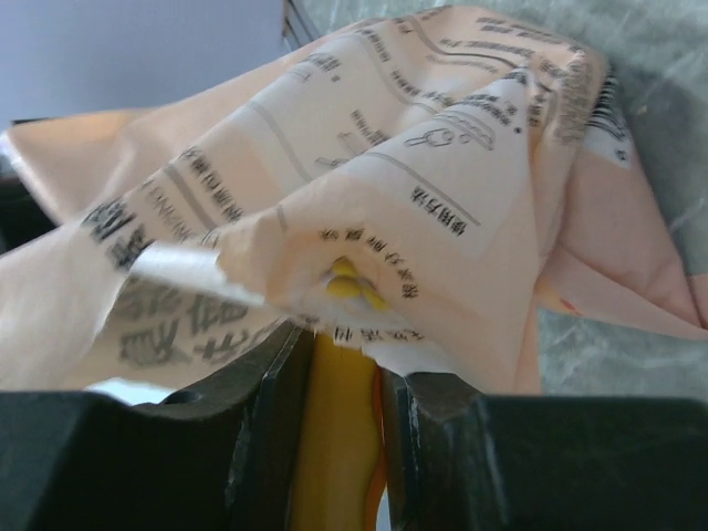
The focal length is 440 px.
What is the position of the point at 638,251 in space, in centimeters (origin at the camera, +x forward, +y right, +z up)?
(15.3, 9.8, 0.4)

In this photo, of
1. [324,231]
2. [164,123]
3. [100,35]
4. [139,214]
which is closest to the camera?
[324,231]

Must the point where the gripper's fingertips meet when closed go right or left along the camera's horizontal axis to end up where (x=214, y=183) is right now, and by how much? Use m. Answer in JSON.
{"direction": "left", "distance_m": 0.044}

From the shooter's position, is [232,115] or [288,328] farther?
[232,115]

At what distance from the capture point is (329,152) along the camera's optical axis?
156 mm

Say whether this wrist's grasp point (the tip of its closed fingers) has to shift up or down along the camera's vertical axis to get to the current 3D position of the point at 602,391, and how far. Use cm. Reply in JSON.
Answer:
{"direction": "down", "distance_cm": 4.0}

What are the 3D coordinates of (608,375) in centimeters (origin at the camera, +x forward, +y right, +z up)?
(19.3, 11.1, -5.0)

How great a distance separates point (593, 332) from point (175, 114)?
0.205 m

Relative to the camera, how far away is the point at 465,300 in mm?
113

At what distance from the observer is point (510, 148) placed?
0.439 feet

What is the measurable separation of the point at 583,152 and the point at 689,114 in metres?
0.034

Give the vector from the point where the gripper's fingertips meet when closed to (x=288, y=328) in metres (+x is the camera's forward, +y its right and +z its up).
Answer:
(-0.030, -0.015, 0.001)

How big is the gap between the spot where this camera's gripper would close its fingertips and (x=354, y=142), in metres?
0.064

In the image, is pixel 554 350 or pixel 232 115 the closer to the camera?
pixel 232 115

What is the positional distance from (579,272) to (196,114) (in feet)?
0.525

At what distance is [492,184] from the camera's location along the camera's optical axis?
127mm

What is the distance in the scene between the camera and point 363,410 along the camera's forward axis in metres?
0.110

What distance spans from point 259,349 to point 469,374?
2.15 inches

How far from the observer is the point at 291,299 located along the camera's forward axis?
4.25 inches

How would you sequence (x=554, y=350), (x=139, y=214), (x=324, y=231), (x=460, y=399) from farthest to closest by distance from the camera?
(x=554, y=350) > (x=139, y=214) > (x=324, y=231) > (x=460, y=399)

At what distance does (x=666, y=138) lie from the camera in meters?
0.154

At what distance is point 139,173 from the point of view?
0.540ft

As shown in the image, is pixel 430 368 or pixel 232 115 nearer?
pixel 430 368

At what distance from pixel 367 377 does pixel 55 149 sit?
157 millimetres

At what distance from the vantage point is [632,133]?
0.165m

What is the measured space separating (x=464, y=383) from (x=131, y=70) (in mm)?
657

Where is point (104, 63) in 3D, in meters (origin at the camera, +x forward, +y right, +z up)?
(0.560, -0.336, 0.260)
